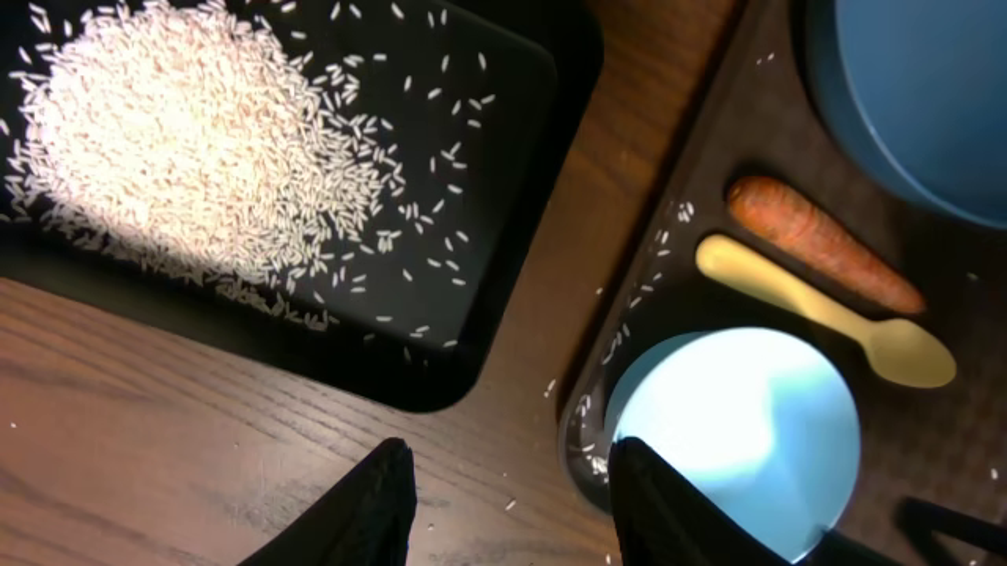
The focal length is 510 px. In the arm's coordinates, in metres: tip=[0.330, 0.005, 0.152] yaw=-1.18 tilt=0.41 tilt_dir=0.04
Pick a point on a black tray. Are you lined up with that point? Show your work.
Black tray: pixel (537, 38)
Going straight down, the gripper lands at: (457, 328)
Offset right in the image ~ 0.037 m
Offset up in the image ~ 0.139 m
Image right, in the arm's axes = (cos(yaw), sin(yaw)) = (cos(-1.18), sin(-1.18)) = (0.381, -0.925)
Image up, in the arm's axes = (-sin(yaw), cos(yaw)) = (0.925, 0.381)
Move = offset right * image right + offset up * image up = 0.037 * (0.381, -0.925) + 0.139 * (0.925, 0.381) = (0.143, 0.019) m
New position = tip + move = (0.330, 0.005) + (0.143, 0.019) = (0.473, 0.024) m
Length of the move = sqrt(0.143**2 + 0.019**2) = 0.144 m
Lined up (within 0.02 m)? 0.144 >= 0.02, so no
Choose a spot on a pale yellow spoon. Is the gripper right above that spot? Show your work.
Pale yellow spoon: pixel (910, 359)
Going straight down, the gripper lands at: (457, 328)
Offset right in the image ~ 0.244 m
Offset up in the image ~ -0.017 m
Image right, in the arm's axes = (cos(yaw), sin(yaw)) = (cos(-1.18), sin(-1.18)) = (0.381, -0.925)
Image up, in the arm's axes = (-sin(yaw), cos(yaw)) = (0.925, 0.381)
Move = offset right * image right + offset up * image up = 0.244 * (0.381, -0.925) + (-0.017) * (0.925, 0.381) = (0.077, -0.232) m
New position = tip + move = (0.330, 0.005) + (0.077, -0.232) = (0.407, -0.227) m
Length of the move = sqrt(0.077**2 + (-0.232)**2) = 0.244 m
Lined up (within 0.02 m)? 0.244 >= 0.02, so no
